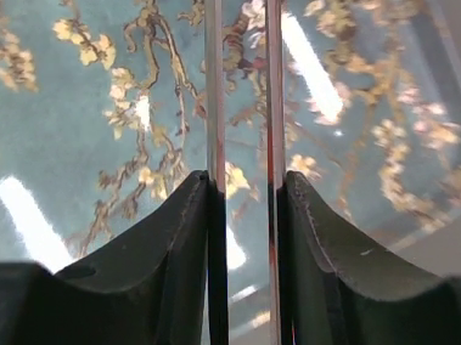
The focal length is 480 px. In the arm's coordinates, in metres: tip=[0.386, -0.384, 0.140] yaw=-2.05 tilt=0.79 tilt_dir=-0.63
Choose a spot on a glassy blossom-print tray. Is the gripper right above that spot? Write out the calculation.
Glassy blossom-print tray: pixel (28, 81)
Spot straight below the gripper: (219, 136)
Gap right in the picture ≈ -0.102 m
Gap up in the picture ≈ 0.031 m
Picture right, in the arm's axes = (cos(yaw), sin(yaw)) = (cos(-2.05), sin(-2.05)) = (-0.461, -0.887)
Picture up, in the arm's axes = (-sin(yaw), cos(yaw)) = (0.887, -0.461)
Move = gap right × picture right + gap up × picture up = -0.102 × (-0.461, -0.887) + 0.031 × (0.887, -0.461) = (0.075, 0.076) m
Target = tip + move = (0.386, -0.384) + (0.075, 0.076) = (0.461, -0.308) m
Distance to move = √(0.075² + 0.076²) = 0.107 m
Lined up (within 0.02 m)? 0.107 ≥ 0.02, so no
